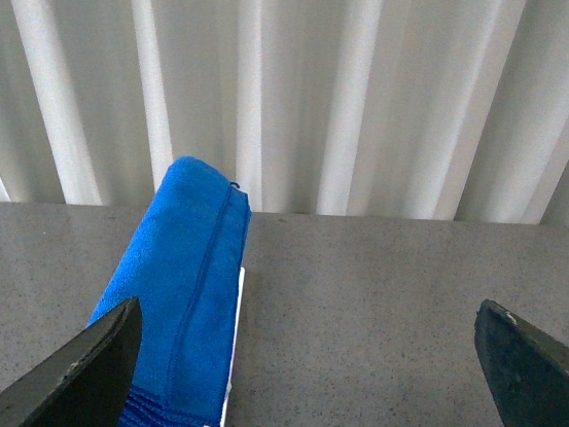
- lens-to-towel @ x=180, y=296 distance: 0.314 m
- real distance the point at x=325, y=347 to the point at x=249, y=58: 0.400 m
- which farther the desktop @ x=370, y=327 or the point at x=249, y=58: the point at x=249, y=58
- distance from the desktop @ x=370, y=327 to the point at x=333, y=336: 0.050 m
